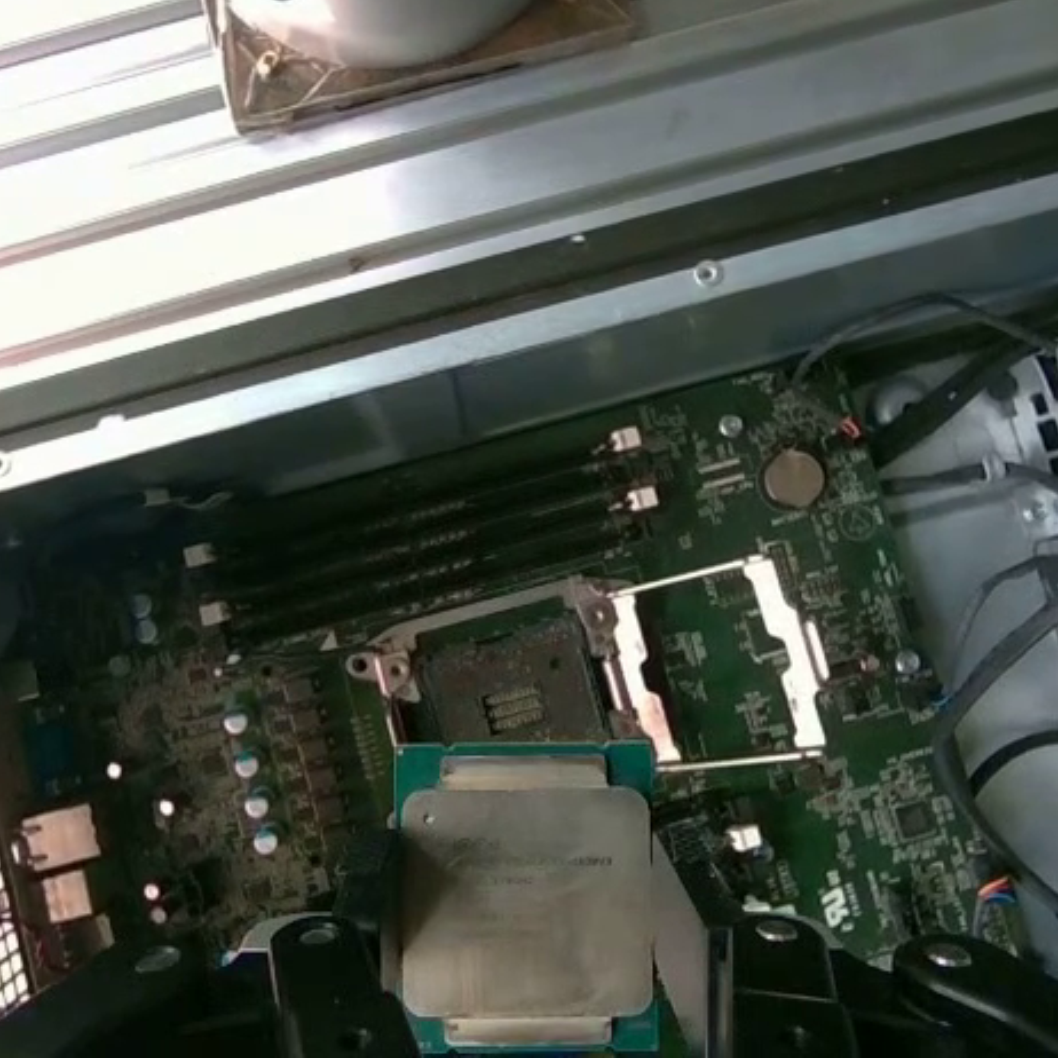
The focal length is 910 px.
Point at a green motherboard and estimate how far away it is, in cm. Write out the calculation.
Position in the image: (204, 646)
Edges: (97, 810), (916, 646)
Apparent size = sqrt((916 - 97)^2 + (810 - 646)^2) = 835 px
True size: about 28.1 cm
Distance from the camera = focal length * true size / apparent size = 910 * 28.1 / 835 = 30.6 cm
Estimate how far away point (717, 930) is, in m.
0.12
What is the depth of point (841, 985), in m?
0.10
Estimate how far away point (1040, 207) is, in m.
0.17
